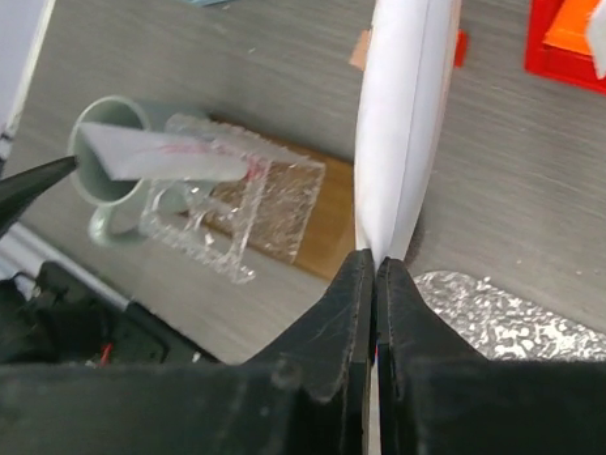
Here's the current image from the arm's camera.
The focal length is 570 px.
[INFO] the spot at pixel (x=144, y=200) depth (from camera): 0.485 meters.
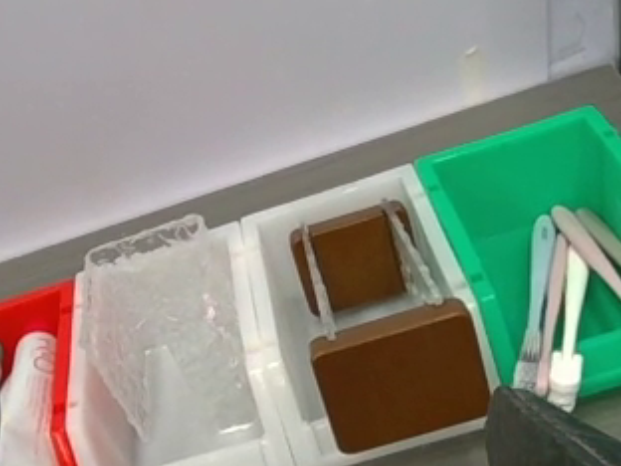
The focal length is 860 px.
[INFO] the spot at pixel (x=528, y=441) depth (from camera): 0.128 meters.
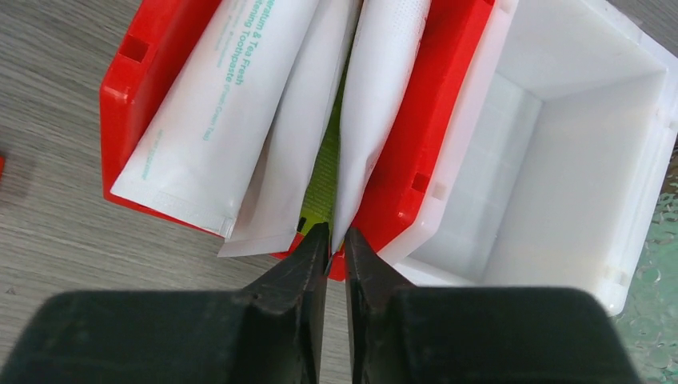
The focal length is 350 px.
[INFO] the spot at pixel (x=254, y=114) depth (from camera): 0.126 meters.
